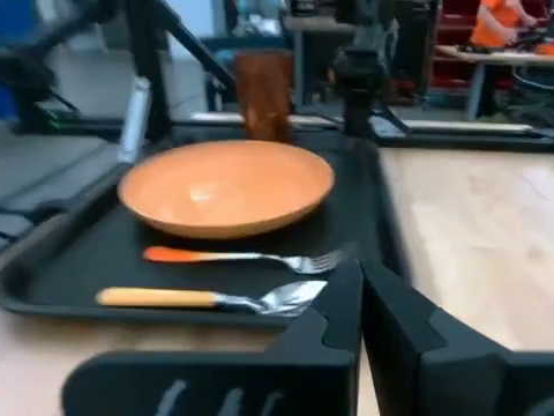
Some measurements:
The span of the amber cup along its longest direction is 125 mm.
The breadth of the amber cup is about 75 mm.
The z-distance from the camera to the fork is 359 mm.
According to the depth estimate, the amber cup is 519 mm from the camera.
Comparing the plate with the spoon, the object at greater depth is the plate.
